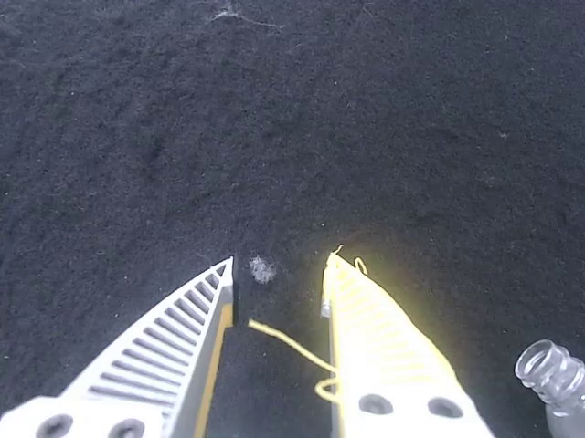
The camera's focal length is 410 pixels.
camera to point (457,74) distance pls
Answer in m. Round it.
0.23 m.
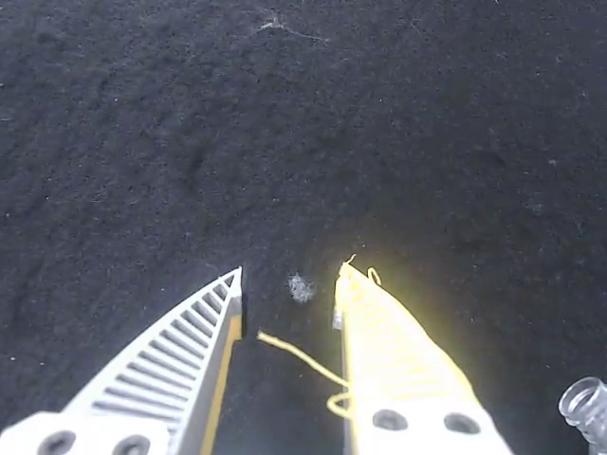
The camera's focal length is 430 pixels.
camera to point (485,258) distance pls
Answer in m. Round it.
0.19 m.
